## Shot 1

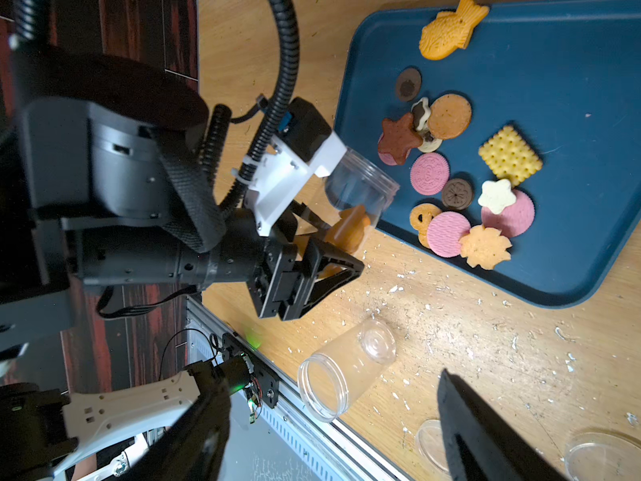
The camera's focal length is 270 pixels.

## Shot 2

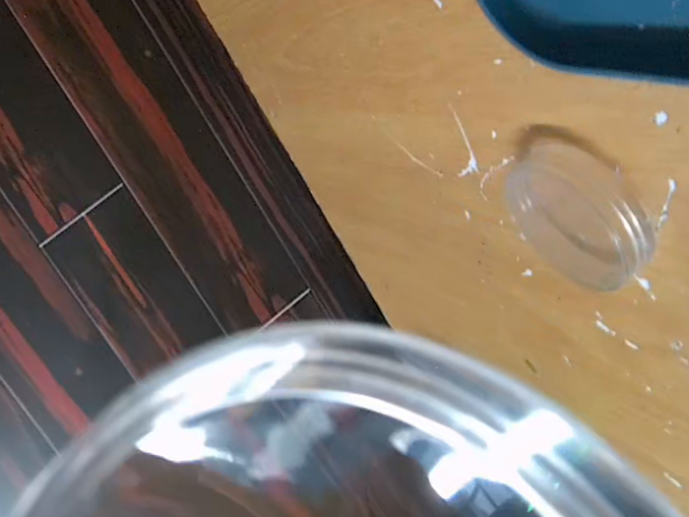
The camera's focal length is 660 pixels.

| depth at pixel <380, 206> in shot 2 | 0.54 m |
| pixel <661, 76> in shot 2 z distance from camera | 0.22 m |
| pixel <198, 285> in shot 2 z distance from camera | 0.75 m |
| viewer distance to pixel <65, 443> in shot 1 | 0.29 m |
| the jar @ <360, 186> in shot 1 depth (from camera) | 0.23 m |
